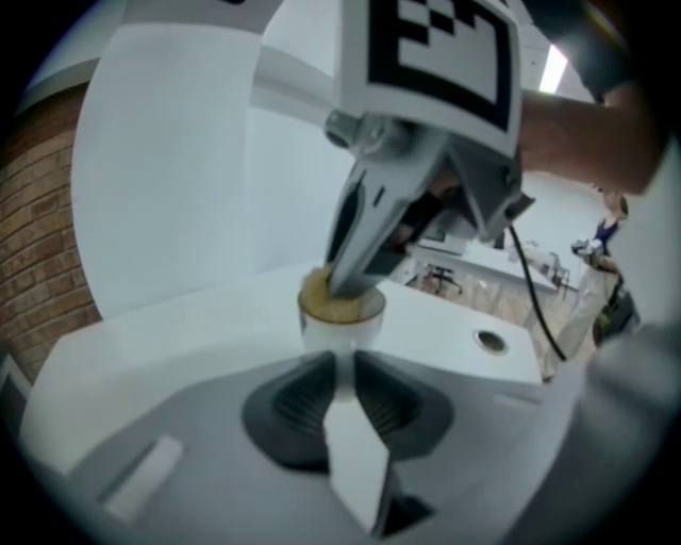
the surface at <342, 293> depth value:
0.122 m
the surface at <342, 296> depth value:
0.124 m
the surface at <428, 311> depth value:
0.292 m
the surface at <487, 273> depth value:
0.637 m
the surface at <360, 248> depth value:
0.103 m
the surface at <303, 218> depth value:
0.725 m
